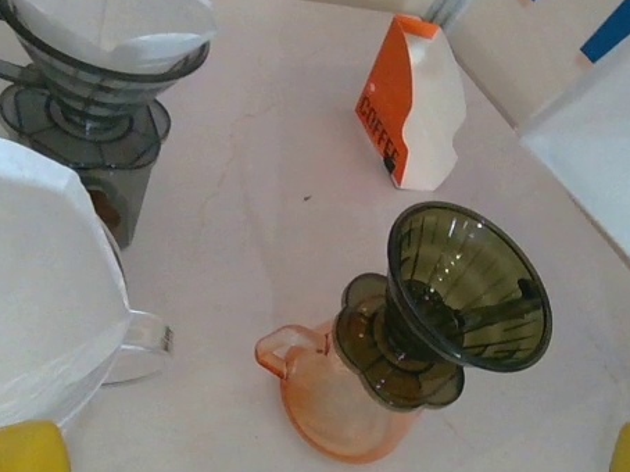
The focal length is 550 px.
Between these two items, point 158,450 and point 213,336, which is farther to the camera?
point 213,336

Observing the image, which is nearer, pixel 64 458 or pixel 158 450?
pixel 64 458

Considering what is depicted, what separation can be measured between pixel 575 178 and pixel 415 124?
304mm

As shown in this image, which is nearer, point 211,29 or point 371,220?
point 211,29

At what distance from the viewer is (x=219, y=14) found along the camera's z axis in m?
0.65

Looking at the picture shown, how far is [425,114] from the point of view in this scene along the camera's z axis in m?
0.55

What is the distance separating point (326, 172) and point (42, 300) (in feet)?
1.35

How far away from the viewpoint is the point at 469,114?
0.78 metres

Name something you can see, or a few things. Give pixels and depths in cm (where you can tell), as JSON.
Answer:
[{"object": "grey dripper", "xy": [74, 86], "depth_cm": 27.5}, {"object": "clear dripper", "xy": [143, 332]}, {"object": "green dripper", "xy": [469, 286], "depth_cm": 34.1}]

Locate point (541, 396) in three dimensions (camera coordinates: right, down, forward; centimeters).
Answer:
(21.0, 14.8, 49.3)

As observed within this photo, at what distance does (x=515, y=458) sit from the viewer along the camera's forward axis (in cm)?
43.5

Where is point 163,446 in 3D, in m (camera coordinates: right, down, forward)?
(-0.092, 0.127, 0.329)

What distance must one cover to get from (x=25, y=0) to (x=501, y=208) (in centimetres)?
55.3

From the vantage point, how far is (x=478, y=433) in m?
0.43

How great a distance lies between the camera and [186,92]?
541mm

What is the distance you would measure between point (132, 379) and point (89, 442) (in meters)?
0.04

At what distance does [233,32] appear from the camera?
2.109 feet

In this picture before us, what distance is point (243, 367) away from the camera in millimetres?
385
